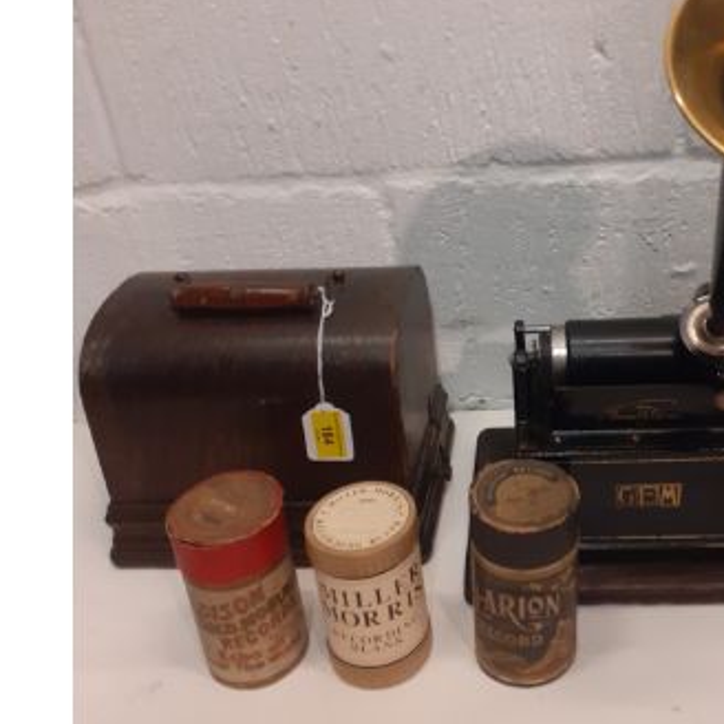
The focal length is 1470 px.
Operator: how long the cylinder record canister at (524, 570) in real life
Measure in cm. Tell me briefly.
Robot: close to 13 centimeters
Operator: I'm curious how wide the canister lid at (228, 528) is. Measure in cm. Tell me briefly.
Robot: About 7 centimeters.
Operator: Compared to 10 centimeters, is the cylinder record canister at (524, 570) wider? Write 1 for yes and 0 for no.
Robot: 0
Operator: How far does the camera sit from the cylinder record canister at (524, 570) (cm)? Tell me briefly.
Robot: Close to 81 centimeters.
